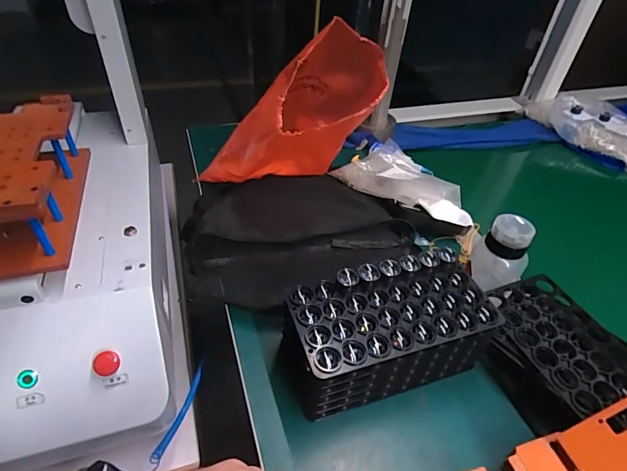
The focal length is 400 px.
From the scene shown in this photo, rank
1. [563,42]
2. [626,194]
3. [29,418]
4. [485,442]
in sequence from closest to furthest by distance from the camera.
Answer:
[485,442], [29,418], [626,194], [563,42]

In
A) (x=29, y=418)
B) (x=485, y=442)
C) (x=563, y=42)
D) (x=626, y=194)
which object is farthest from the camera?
(x=563, y=42)

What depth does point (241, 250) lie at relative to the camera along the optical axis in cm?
51.8

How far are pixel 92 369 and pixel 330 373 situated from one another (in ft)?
1.093

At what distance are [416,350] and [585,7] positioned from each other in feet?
3.063

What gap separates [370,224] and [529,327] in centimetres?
22.6

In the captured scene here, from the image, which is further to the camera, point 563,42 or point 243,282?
point 563,42

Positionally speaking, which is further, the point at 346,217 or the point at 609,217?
the point at 609,217

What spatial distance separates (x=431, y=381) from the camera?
0.427 m

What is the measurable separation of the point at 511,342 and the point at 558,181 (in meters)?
0.634

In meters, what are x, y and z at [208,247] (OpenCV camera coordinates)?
(-0.135, 0.015, 0.515)

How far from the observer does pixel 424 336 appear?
365mm

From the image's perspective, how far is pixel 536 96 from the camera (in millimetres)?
989

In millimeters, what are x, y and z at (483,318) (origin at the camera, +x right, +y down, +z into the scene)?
(163, 80, 384)

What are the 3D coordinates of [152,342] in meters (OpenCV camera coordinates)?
(-0.205, 0.136, 0.508)

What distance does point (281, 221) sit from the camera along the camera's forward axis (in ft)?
1.831

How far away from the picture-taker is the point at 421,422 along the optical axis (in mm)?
389

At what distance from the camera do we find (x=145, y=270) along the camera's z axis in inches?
21.14

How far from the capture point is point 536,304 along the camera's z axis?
434 millimetres

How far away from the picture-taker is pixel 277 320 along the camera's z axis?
451mm

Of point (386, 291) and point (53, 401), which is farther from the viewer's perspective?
point (53, 401)

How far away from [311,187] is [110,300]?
1.016 ft

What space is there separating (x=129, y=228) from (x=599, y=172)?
893 millimetres
